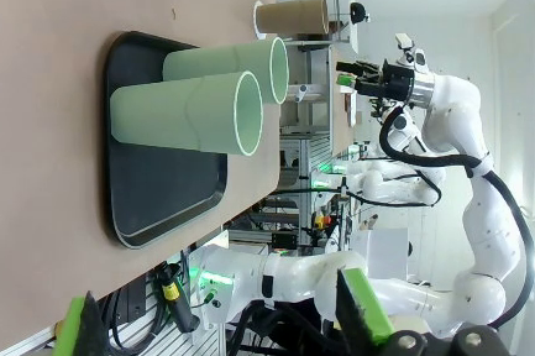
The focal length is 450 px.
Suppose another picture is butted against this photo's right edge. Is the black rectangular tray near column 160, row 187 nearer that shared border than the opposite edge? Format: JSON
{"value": "no"}
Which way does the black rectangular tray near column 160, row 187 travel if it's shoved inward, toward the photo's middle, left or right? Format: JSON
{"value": "right"}
